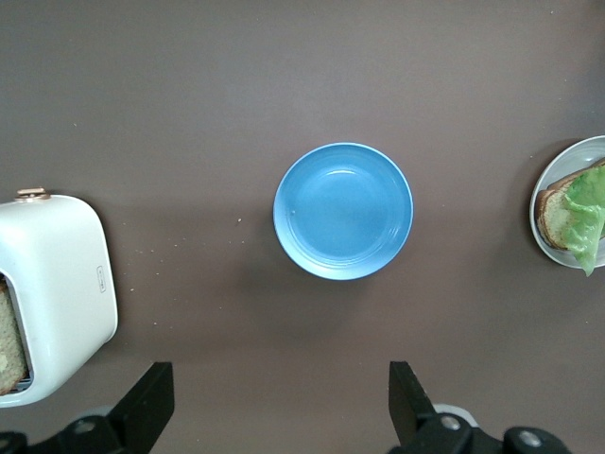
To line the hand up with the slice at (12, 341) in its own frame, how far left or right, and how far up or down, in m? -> 0.304 to the left, 0.076 down
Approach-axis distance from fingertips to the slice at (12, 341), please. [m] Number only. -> 0.219
